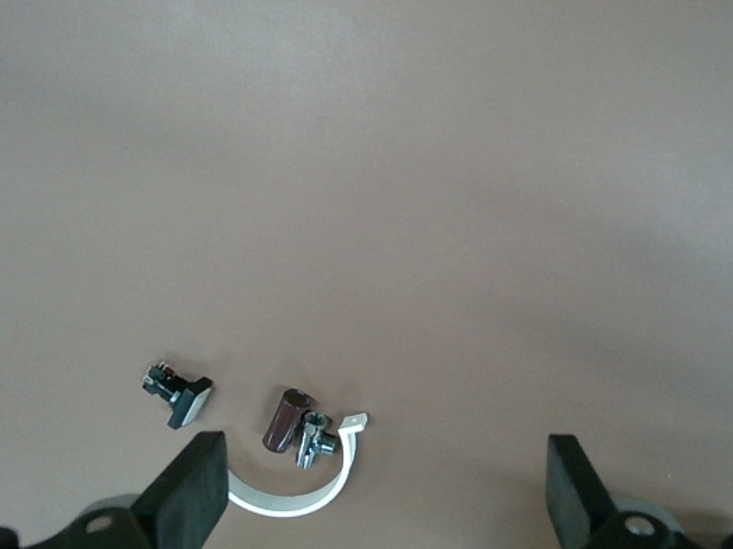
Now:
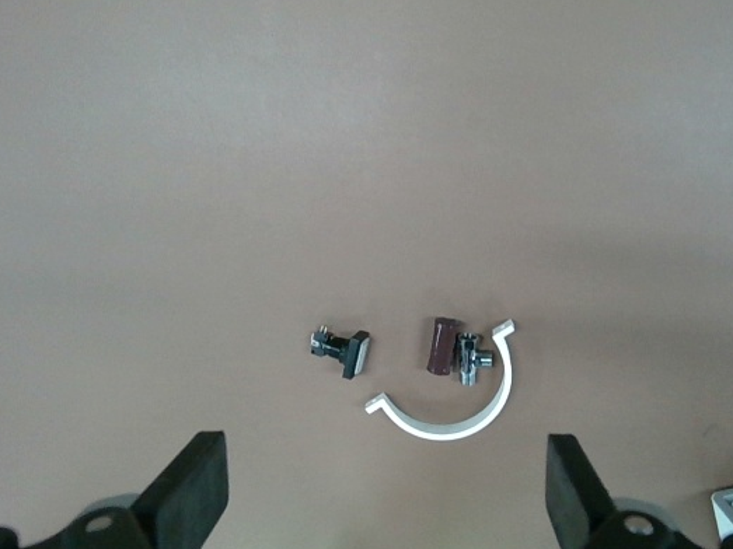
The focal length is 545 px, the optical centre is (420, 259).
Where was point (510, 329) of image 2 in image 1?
[361, 427]
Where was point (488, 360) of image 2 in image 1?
[329, 448]
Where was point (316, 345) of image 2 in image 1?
[149, 381]
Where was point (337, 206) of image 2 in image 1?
[208, 241]
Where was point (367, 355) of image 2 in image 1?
[205, 404]
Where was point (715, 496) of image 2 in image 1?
out of view
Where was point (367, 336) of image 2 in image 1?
[210, 386]
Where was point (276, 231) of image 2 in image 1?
[135, 247]
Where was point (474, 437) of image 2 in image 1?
[295, 519]
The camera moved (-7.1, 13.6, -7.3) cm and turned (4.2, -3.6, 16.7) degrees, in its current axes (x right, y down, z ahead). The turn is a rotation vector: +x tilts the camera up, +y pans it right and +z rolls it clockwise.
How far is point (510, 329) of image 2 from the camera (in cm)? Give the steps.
Match in image 1: (361, 427)
Lens distortion: small
With the camera's turn undone = (361, 427) rotated by (-4.2, 3.6, -16.7) degrees = (452, 476)
Shift in y = 476 - 329 = 147 px
Pixels from centre = 476 - 259 = 217 px
Depth = (focal length * move down - pixels from centre * move ahead) / shift = (545 * 13.6 - 217 * (-7.3)) / 147 = (7412 - (-1584.1)) / 147 = 8996.1 / 147 = 61.2 cm
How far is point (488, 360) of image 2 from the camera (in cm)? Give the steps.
Match in image 1: (329, 448)
Lens distortion: small
With the camera's turn undone = (329, 448) rotated by (-4.2, 3.6, -16.7) degrees = (426, 506)
Shift in y = 506 - 360 = 146 px
Pixels from centre = 506 - 259 = 247 px
Depth = (focal length * move down - pixels from centre * move ahead) / shift = (545 * 13.6 - 247 * (-7.3)) / 146 = (7412 - (-1803.1)) / 146 = 9215.1 / 146 = 63.1 cm
